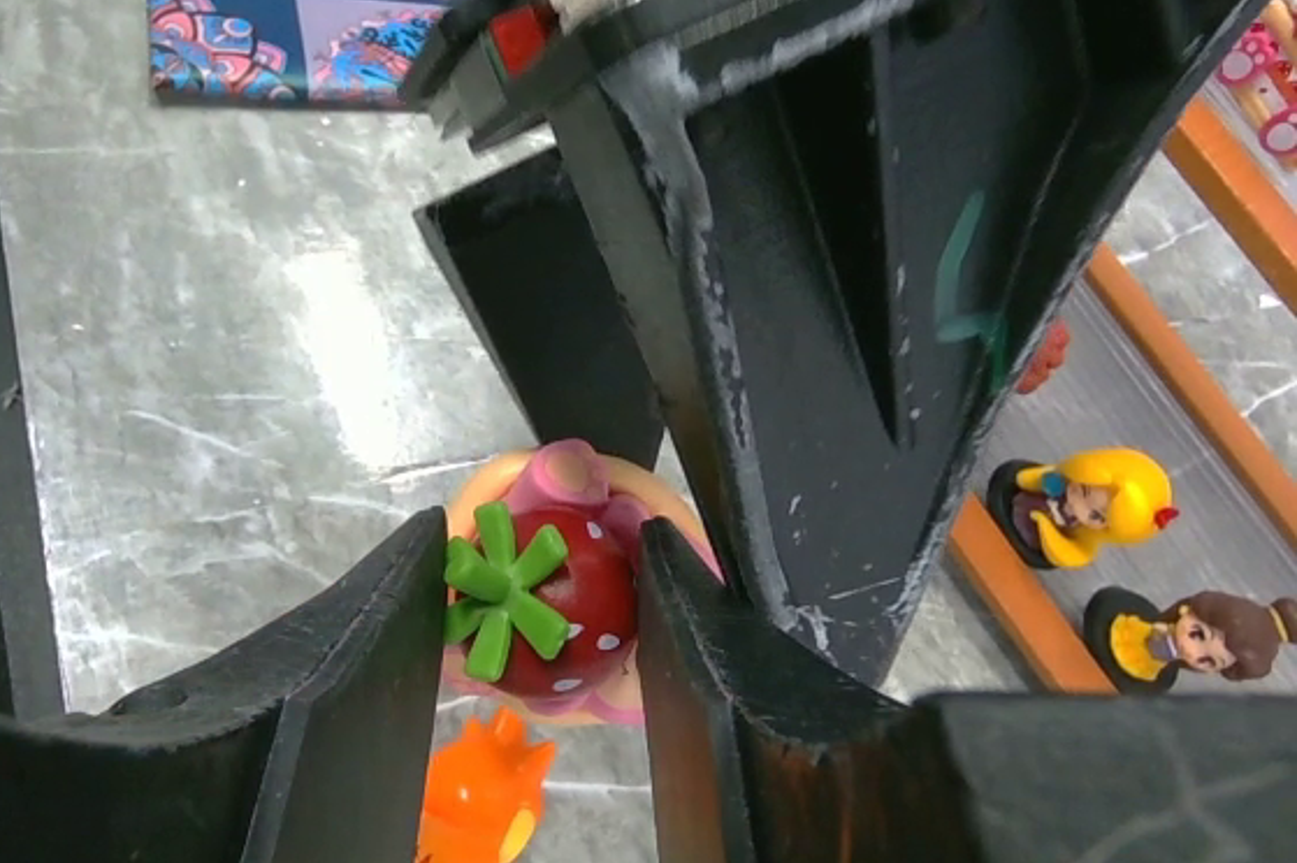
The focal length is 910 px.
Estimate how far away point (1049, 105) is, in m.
0.101
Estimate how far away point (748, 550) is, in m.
0.102
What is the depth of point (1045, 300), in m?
0.103
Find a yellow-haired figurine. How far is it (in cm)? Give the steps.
Position in the image: (1089, 502)
Endpoints: (996, 521), (1170, 496)
Size in pixels = sqrt((1170 - 996)^2 + (521 - 496)^2) = 176 px
Real size: about 6.3 cm
Distance from the camera = focal length * real size / size in pixels = 910 * 6.3 / 176 = 32.6 cm
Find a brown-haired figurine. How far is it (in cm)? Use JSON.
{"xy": [1207, 634], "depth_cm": 32.5}
